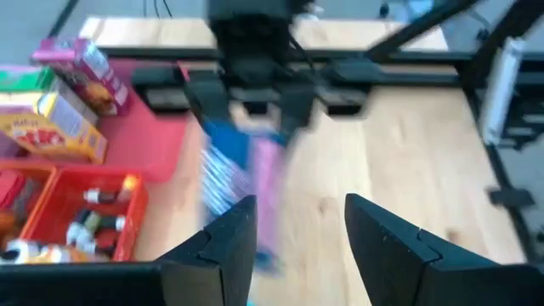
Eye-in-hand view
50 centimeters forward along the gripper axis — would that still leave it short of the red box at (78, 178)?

No

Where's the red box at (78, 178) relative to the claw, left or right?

Going by the photo, left.

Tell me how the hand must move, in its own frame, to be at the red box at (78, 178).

Go 27.4 centimeters left, 9.8 centimeters down and 23.6 centimeters forward.

